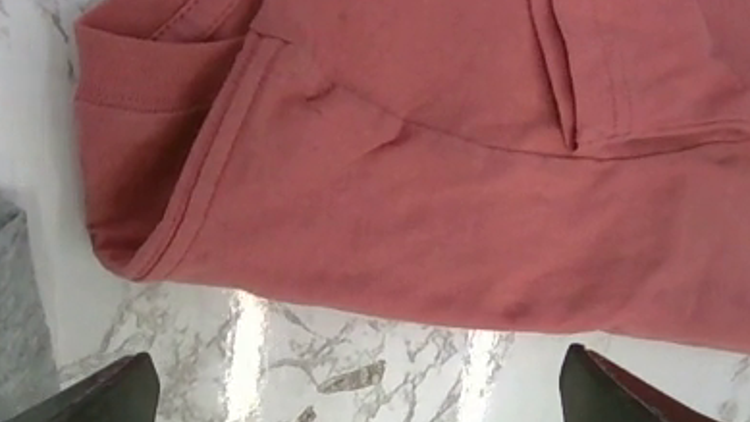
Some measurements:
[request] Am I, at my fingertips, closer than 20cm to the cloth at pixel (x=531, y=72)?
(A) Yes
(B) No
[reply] A
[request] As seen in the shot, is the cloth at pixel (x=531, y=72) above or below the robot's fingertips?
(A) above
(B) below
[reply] A
